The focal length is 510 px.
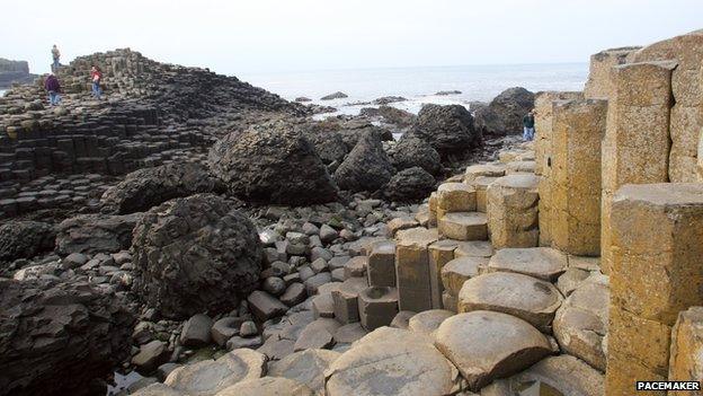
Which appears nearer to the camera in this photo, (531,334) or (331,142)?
(531,334)

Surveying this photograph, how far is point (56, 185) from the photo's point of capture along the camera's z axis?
1408 centimetres

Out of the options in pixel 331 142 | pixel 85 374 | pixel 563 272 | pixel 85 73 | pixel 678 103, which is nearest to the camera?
pixel 678 103

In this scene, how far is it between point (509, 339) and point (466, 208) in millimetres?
2852

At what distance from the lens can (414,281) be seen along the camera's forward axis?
578 centimetres

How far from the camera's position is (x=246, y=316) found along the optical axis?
6.86 m

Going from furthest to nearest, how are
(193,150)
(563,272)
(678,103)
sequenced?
(193,150), (563,272), (678,103)

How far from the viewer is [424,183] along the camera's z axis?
12055mm

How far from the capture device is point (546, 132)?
503cm

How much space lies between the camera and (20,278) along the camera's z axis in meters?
8.02

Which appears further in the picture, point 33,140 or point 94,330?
point 33,140

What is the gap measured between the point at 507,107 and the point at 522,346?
21283mm

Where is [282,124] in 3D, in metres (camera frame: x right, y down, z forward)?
(-1.57, -1.66, 11.63)

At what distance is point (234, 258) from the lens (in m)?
7.10

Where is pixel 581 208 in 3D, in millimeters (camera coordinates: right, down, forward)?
(1909, 84, 4250)

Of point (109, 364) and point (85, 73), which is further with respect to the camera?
point (85, 73)

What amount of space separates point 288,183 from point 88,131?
9.21 metres

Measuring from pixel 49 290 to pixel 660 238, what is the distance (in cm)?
556

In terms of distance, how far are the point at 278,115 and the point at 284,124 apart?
1847 cm

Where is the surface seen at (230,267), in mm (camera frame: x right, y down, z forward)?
(-1656, 955, 7012)

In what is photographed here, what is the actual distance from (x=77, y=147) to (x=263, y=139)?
797cm

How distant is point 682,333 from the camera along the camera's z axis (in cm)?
226

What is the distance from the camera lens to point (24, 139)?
49.4 ft
